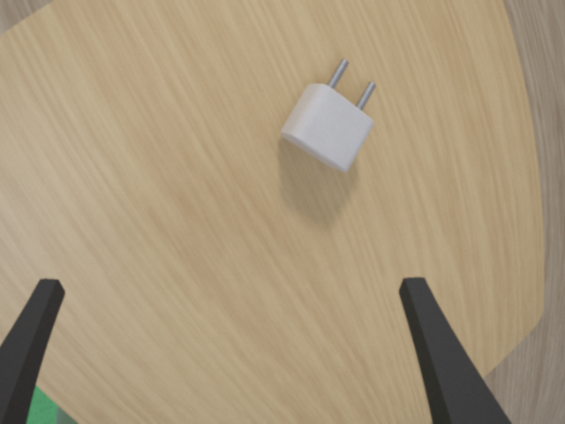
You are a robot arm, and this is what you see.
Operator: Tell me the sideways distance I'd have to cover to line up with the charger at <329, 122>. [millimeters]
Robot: Right 42 mm
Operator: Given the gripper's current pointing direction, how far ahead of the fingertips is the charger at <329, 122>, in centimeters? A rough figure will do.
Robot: ~8 cm
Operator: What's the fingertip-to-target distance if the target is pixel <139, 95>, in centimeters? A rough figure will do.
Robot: ~10 cm
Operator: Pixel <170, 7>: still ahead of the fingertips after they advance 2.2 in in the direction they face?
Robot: Yep
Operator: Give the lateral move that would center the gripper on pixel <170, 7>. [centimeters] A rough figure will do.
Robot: Left 3 cm
